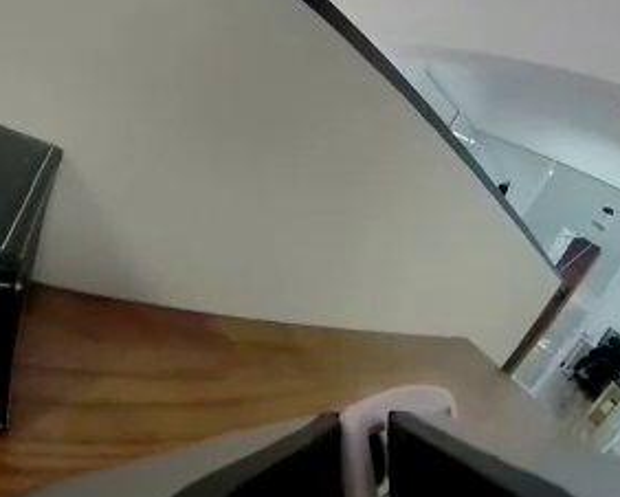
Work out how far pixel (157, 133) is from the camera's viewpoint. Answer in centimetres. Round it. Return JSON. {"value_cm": 21}
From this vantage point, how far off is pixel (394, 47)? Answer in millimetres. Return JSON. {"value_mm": 2874}
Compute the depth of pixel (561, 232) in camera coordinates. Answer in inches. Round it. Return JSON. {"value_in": 119}
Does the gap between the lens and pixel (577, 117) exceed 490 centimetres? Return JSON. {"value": false}
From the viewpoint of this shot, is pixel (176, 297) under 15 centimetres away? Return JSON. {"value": false}
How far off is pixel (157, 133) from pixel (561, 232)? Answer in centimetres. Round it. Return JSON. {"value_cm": 404}
